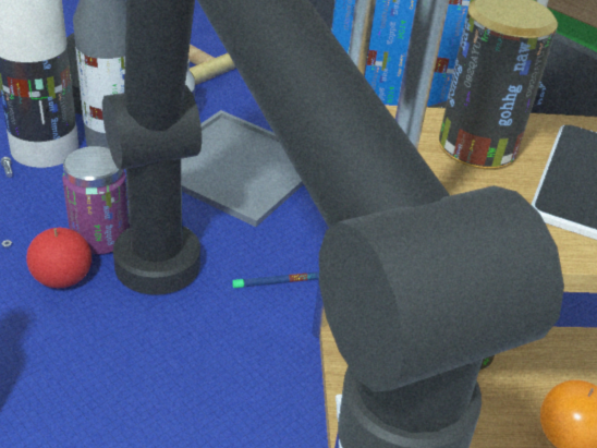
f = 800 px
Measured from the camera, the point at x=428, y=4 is 405 mm away.
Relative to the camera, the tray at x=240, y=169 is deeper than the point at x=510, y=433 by 326 mm.
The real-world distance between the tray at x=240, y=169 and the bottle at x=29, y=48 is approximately 305 mm.
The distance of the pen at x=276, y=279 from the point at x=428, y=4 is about 561 mm.
